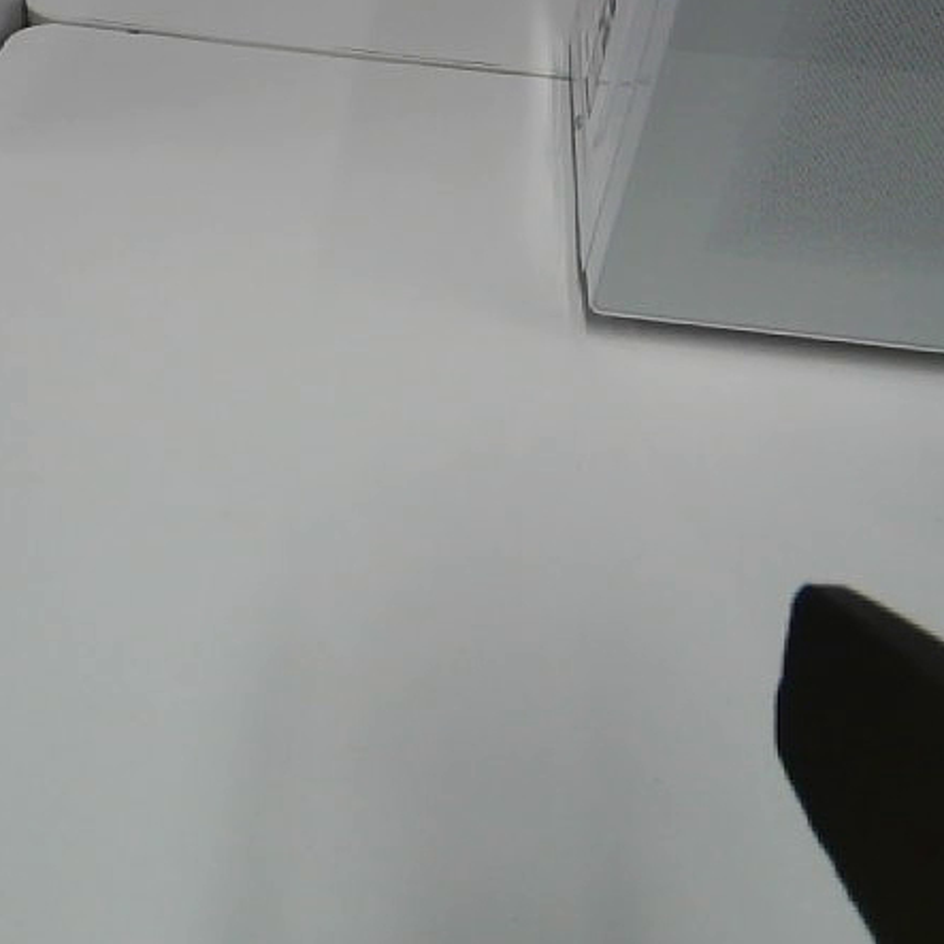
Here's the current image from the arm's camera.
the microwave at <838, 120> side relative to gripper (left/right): right
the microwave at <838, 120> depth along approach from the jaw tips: 27 cm
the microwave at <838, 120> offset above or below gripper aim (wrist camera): 3 cm up
